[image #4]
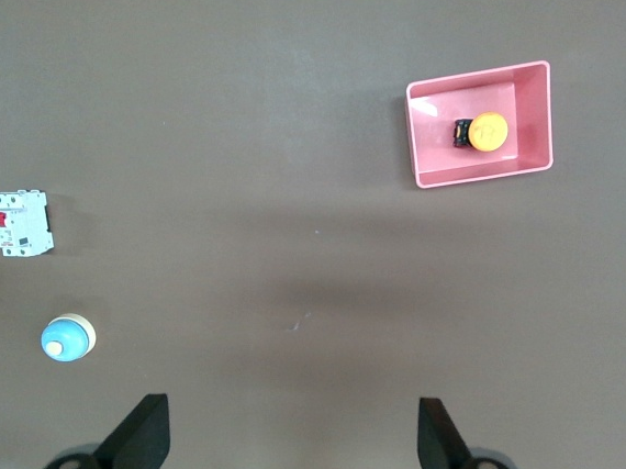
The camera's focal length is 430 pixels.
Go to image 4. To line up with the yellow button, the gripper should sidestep right.
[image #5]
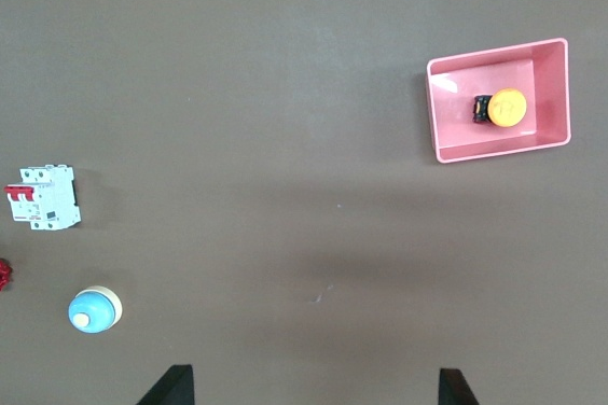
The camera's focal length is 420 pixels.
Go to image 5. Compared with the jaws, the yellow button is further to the right in the image.
